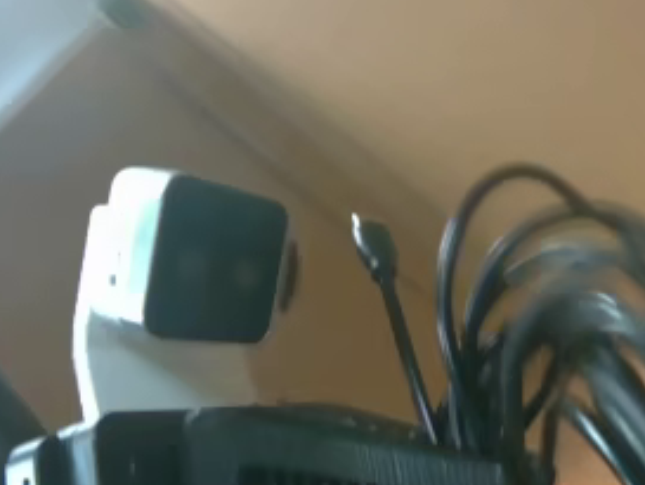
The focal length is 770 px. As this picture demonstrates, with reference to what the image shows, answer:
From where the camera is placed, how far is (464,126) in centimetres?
92.3

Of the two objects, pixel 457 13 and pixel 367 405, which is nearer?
pixel 457 13

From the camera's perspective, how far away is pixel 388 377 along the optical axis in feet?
3.38

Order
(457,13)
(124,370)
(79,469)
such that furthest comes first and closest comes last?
(457,13), (124,370), (79,469)

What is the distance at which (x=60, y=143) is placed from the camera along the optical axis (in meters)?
1.04

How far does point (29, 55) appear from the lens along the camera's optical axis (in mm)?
1163

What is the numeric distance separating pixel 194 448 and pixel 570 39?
2.155ft

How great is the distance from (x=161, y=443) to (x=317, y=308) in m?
0.87

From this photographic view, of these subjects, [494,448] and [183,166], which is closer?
[494,448]

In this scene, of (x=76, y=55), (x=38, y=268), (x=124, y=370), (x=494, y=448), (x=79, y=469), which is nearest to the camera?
(x=494, y=448)

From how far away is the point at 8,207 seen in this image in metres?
1.01

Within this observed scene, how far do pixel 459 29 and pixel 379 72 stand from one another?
15.9 cm

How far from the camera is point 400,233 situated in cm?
108.8

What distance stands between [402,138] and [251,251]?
0.82 meters

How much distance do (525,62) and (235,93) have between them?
45.1cm

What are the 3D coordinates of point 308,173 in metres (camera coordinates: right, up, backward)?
(-0.014, 0.093, -1.086)

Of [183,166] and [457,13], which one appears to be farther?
[183,166]

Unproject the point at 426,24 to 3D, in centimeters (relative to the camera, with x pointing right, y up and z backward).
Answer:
(11.4, 23.2, -83.3)

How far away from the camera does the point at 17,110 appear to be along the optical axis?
1.05 m

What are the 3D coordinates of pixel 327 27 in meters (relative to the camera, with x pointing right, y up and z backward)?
(0.011, 0.253, -0.940)

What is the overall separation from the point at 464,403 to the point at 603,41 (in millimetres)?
640

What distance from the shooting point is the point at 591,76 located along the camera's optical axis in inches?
29.09

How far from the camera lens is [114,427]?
6.91 inches
